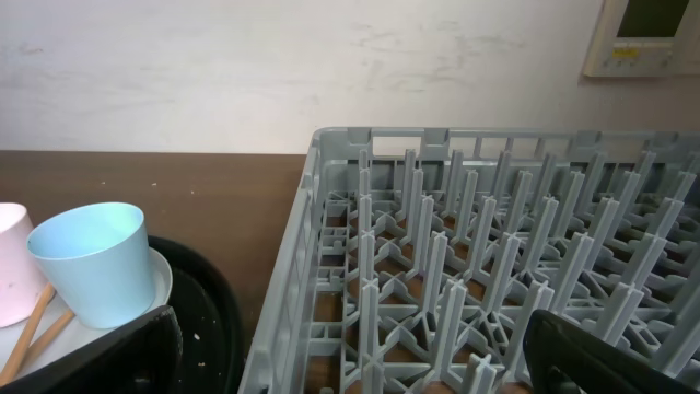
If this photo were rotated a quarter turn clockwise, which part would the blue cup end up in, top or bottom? Top
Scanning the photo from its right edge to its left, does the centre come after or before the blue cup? Before
